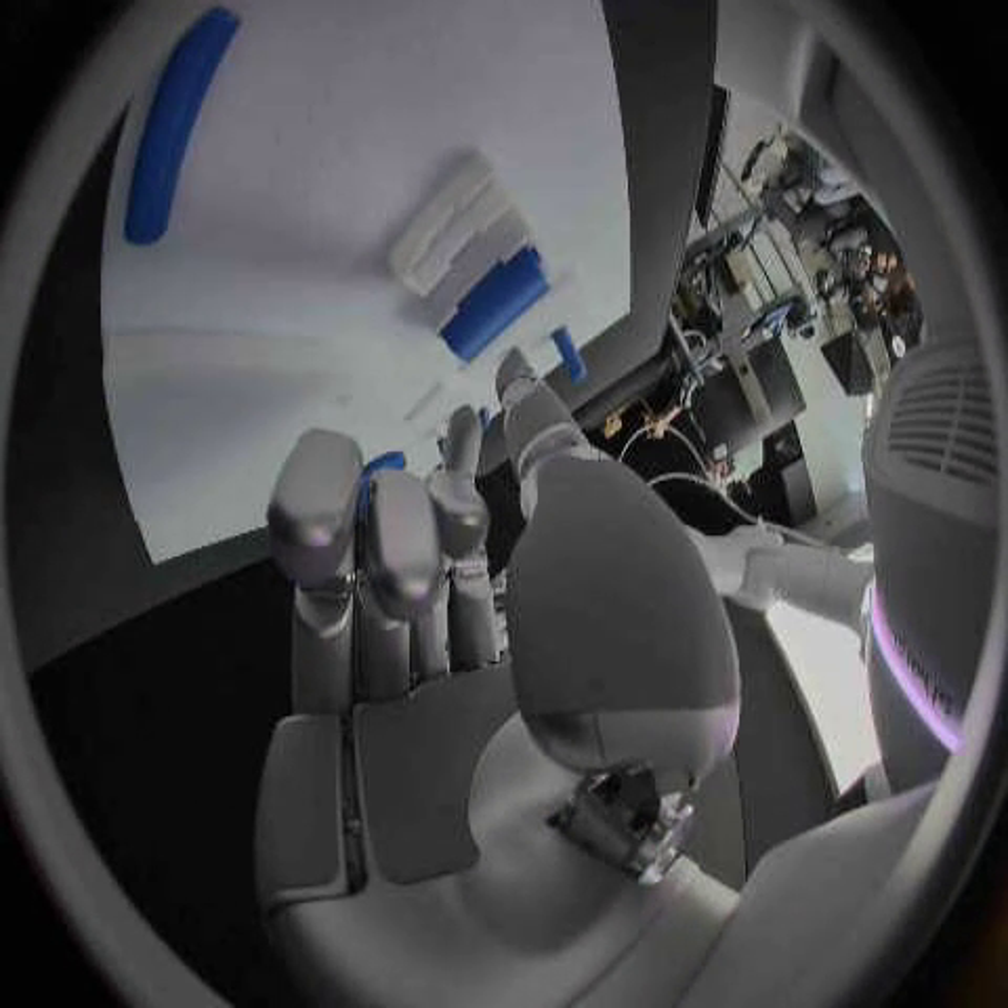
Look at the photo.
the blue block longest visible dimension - 6.1 cm
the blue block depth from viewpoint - 13.1 cm
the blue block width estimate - 2.5 cm
